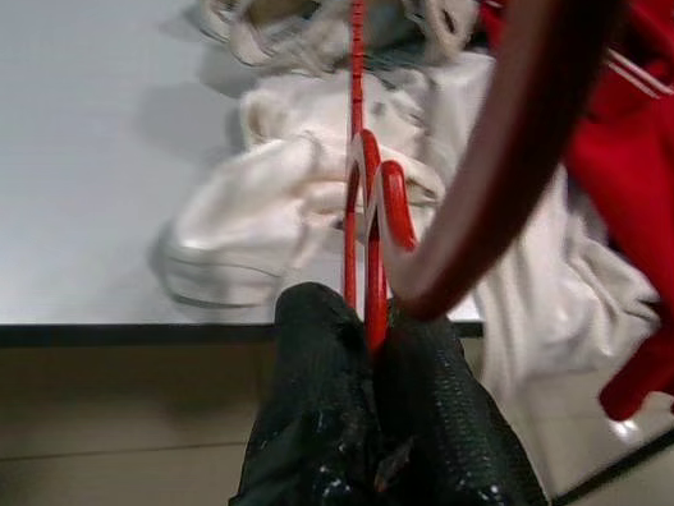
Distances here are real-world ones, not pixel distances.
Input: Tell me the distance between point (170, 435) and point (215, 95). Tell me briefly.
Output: Looks like 67.5 cm.
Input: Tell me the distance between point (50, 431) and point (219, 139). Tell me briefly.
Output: Looks like 72.8 cm.
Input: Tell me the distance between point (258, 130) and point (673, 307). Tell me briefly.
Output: Looks like 27.1 cm.
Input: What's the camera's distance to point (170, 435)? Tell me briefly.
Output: It's about 86.3 cm away.
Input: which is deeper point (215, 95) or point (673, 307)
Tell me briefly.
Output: Probably point (215, 95).
